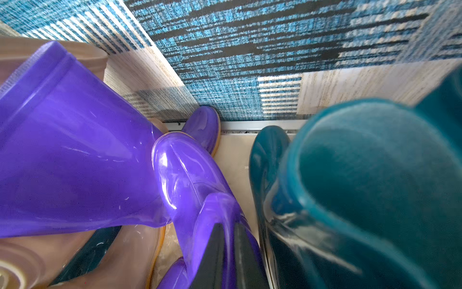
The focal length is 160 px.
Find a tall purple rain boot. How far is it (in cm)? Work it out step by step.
Position in the image: (202, 128)
Endpoints: (191, 115), (219, 137)
Span in pixels = √((219 − 191)² + (137 − 115)²) = 36 px
Actual span ≈ 8.1 cm
Depth = focal length × actual span ÷ span in pixels = 160 × 8.1 ÷ 36 = 36.0 cm
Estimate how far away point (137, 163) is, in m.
0.203
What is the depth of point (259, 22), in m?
0.196
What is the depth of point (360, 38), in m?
0.196
